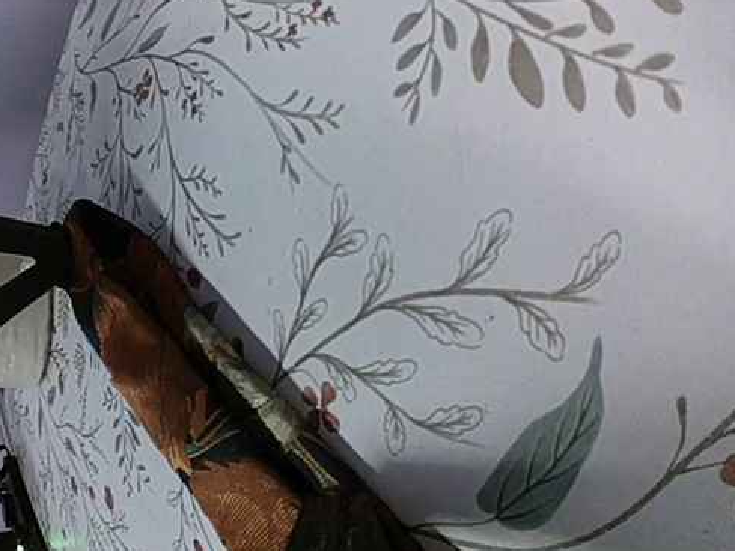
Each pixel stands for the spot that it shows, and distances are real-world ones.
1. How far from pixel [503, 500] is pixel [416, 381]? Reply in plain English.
Close to 2.7 cm.
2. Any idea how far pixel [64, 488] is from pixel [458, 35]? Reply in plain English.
~29.8 cm
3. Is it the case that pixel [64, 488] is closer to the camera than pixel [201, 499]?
no
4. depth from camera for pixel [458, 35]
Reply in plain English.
About 9.0 cm.
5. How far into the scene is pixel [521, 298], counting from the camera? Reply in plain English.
Looks like 8.1 cm.
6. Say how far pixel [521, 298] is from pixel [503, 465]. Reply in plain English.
It comes to 2.8 cm.
